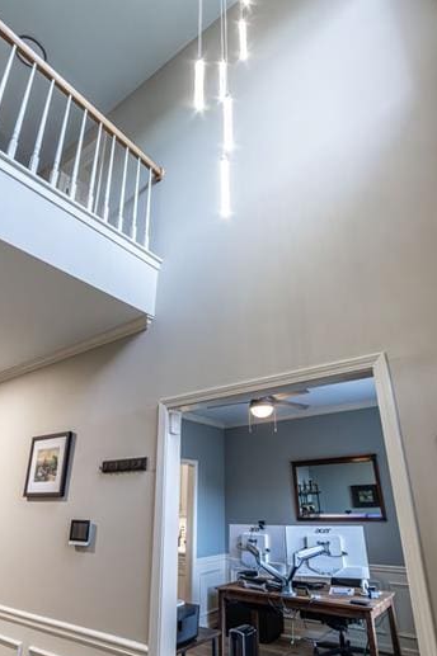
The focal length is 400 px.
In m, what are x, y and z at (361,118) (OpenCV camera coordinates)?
(0.82, -1.19, 2.32)

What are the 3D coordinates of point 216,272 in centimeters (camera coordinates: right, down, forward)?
(-1, -36, 262)

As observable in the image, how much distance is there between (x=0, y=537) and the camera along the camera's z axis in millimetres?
3057

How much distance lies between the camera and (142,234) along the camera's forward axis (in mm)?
3426

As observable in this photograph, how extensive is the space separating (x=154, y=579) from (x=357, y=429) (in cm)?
397

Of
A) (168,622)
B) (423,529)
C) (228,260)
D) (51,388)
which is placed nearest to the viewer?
(423,529)

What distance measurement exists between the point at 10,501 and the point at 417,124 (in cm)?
377

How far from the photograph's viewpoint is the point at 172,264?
2.93 meters

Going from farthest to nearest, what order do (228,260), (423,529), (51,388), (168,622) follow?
(51,388), (228,260), (168,622), (423,529)

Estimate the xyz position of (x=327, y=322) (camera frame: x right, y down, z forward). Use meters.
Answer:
(0.55, -0.02, 2.00)

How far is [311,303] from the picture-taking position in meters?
2.10

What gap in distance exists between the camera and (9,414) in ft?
11.6

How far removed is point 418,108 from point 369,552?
484 cm

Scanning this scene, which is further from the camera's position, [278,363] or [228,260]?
[228,260]

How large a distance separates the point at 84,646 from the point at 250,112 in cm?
370

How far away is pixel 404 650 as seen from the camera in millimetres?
4226

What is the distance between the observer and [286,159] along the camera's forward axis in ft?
8.49

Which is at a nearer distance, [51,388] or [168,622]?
[168,622]

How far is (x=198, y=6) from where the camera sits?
12.5 feet

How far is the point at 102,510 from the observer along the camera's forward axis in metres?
2.50

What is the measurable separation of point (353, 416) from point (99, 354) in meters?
3.84

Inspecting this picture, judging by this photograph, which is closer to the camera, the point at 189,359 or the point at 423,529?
the point at 423,529

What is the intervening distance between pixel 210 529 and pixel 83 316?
172 inches
